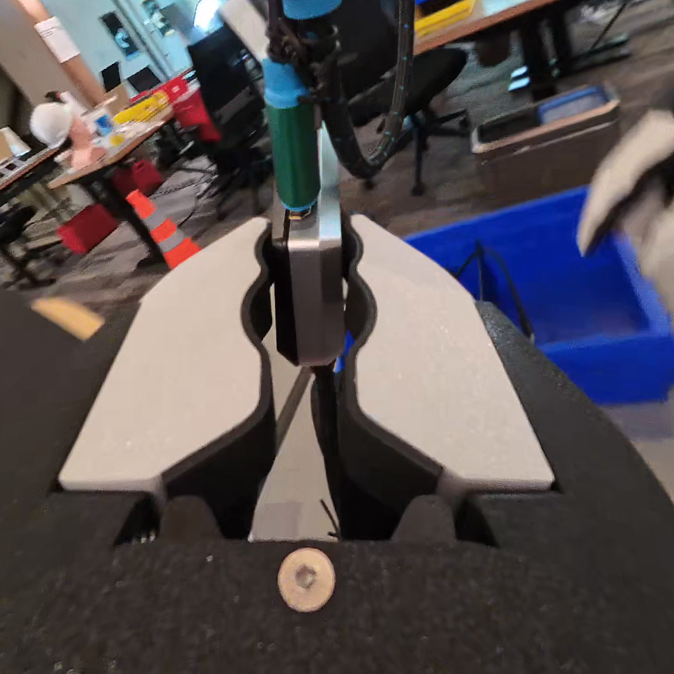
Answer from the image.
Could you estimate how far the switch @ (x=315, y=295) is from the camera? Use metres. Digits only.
0.112
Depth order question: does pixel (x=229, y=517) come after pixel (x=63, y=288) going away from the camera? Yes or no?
no
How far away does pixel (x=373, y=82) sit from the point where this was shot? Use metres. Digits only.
2.120
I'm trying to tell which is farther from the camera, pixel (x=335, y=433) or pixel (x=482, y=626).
pixel (x=335, y=433)
